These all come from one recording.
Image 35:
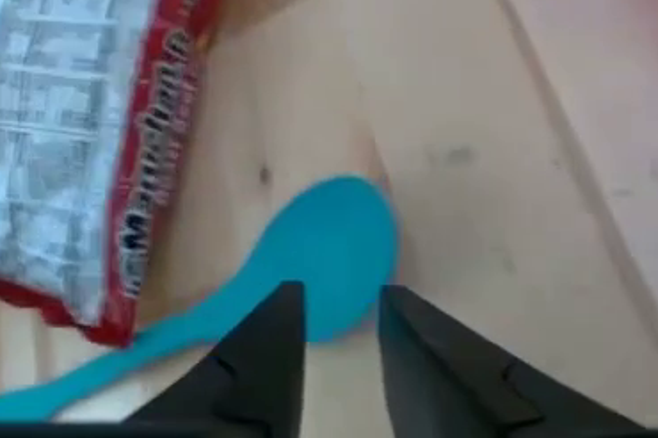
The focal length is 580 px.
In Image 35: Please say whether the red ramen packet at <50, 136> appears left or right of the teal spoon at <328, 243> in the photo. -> left
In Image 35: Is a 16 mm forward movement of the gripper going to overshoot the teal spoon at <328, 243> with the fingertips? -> No.
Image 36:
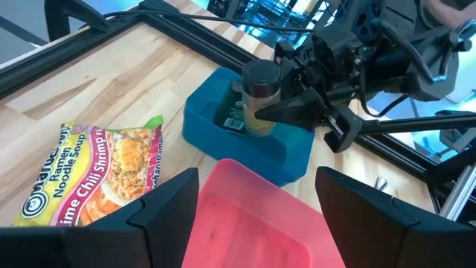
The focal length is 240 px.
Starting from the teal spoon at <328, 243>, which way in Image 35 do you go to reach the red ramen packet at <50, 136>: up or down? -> up
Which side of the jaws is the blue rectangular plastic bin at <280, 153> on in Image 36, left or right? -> right
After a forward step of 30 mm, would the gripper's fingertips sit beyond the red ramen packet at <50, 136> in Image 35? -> No.
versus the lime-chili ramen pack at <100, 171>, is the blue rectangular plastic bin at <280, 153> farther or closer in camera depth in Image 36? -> farther
